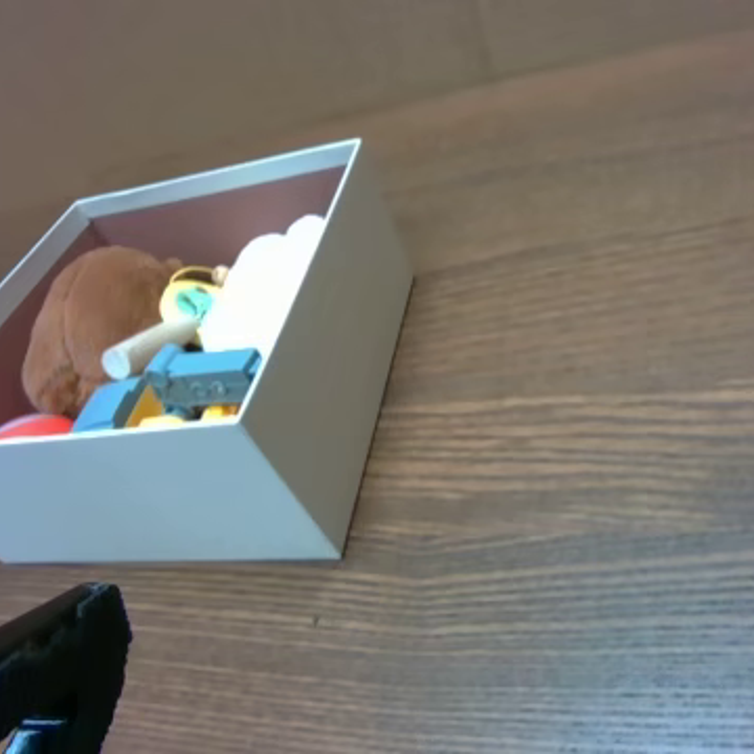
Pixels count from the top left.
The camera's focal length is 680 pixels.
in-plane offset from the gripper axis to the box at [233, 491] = left: 0.078m; down: 0.074m
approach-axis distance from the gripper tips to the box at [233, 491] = 0.141m
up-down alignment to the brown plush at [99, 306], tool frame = down: 0.039m
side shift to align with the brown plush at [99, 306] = left: 0.172m
